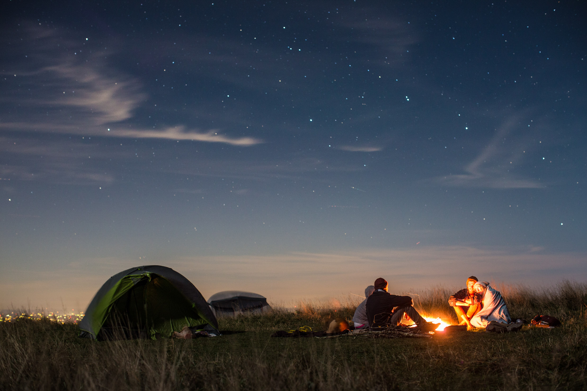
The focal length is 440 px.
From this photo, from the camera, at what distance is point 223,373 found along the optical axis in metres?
4.95

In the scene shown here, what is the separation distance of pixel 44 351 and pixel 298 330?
17.4 ft

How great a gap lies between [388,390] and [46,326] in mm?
11924

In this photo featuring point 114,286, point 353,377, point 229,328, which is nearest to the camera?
point 353,377

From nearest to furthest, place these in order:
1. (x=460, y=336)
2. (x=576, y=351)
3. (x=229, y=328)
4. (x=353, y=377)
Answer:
(x=353, y=377) < (x=576, y=351) < (x=460, y=336) < (x=229, y=328)

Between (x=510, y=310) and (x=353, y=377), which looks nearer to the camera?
(x=353, y=377)

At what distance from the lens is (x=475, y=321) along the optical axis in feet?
32.7

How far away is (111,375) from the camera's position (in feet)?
15.2

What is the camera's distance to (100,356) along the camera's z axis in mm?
6426

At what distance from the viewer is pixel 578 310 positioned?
1268cm

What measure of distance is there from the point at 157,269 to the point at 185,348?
4.18 m

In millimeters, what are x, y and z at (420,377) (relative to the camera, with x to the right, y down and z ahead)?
(1423, 2043, 4969)

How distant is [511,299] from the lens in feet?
47.8

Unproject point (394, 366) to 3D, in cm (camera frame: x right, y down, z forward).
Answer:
(124, 211, 545)

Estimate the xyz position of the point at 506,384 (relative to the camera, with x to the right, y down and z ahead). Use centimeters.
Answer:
(217, 193, 452)

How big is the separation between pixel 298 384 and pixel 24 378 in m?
3.08

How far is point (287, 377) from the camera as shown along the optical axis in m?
4.46

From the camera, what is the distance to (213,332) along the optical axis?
10602mm

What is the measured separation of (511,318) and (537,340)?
3375 mm

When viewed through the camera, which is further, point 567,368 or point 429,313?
point 429,313

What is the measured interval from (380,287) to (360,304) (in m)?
0.94

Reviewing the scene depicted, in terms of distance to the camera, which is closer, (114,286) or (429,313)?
(114,286)

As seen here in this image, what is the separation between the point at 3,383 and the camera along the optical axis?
4805 millimetres
